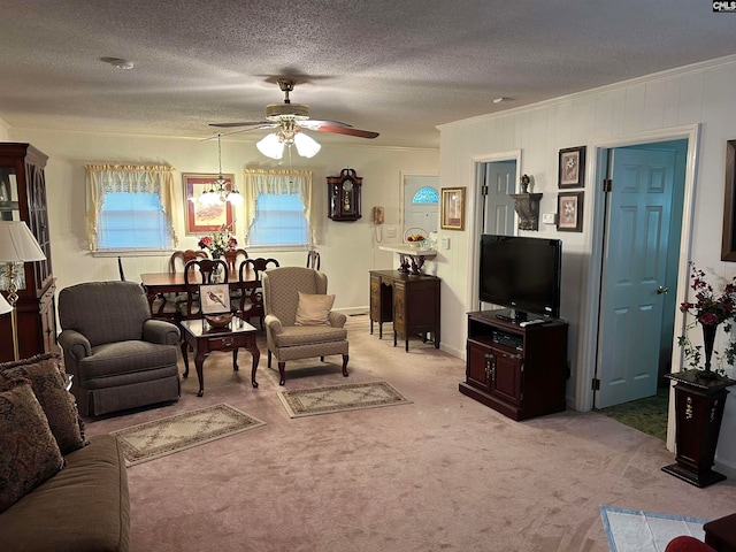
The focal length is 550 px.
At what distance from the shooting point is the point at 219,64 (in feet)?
11.0

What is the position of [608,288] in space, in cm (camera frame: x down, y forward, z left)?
(9, 421, -186)

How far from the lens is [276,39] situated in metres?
2.81

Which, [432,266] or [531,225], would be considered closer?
[531,225]

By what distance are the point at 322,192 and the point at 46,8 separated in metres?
5.43

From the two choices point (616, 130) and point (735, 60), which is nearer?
point (735, 60)

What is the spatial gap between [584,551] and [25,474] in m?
2.49

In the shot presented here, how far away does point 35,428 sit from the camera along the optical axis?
7.55 feet

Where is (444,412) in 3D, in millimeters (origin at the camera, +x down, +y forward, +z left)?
(1073, 4305, -602)

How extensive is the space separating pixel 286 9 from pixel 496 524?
2665 millimetres

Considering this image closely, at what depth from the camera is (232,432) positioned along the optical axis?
3.90m

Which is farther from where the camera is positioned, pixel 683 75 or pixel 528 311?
pixel 528 311

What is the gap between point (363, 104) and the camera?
4586mm

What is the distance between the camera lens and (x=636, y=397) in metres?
4.60

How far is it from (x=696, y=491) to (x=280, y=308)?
12.0ft

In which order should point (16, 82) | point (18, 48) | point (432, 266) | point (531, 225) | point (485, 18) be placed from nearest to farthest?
point (485, 18), point (18, 48), point (16, 82), point (531, 225), point (432, 266)

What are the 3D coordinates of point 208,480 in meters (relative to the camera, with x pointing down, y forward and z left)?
(1.21, 3.25, 0.95)

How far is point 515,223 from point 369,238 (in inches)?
134

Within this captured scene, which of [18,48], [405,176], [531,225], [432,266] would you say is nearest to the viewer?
[18,48]

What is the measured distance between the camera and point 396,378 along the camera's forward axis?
202 inches

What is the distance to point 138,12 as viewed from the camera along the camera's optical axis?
94.7 inches

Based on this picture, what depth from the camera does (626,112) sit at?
384 cm

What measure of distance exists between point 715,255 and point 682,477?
1347 mm
